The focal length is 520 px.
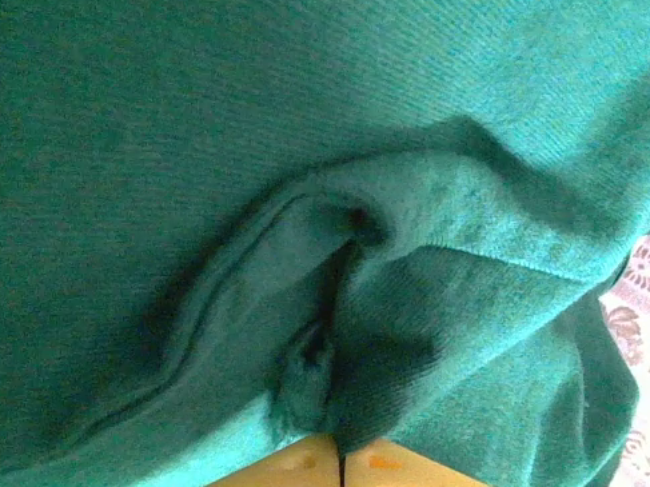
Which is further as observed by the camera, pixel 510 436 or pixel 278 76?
pixel 510 436

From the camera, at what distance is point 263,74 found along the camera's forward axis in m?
0.065

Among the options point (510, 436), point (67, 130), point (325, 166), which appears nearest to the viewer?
point (67, 130)

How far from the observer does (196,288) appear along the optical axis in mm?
71

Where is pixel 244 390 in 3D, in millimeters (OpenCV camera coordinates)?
(-14, 26, 90)

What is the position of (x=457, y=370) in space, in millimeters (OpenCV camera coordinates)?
(24, 23, 94)

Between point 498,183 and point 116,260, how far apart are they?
0.069 meters

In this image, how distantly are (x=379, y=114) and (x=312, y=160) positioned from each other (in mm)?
13

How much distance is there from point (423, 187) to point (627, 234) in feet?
0.175

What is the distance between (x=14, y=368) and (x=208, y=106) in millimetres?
40

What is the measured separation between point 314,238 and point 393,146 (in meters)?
0.020

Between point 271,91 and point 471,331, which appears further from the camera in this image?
point 471,331

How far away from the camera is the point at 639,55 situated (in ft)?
0.362

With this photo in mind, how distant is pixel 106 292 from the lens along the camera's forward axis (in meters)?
0.066

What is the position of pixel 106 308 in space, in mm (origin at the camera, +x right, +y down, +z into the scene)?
(-28, 8, 67)

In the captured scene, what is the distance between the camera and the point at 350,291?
0.298 feet

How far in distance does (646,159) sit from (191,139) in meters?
0.098

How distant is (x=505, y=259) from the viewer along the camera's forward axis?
0.101 meters

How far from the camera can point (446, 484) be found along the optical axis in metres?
0.069

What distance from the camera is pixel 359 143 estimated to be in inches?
3.16

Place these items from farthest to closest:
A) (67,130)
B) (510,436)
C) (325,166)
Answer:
1. (510,436)
2. (325,166)
3. (67,130)

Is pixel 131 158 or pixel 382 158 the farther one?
pixel 382 158

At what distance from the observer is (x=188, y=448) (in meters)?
0.087
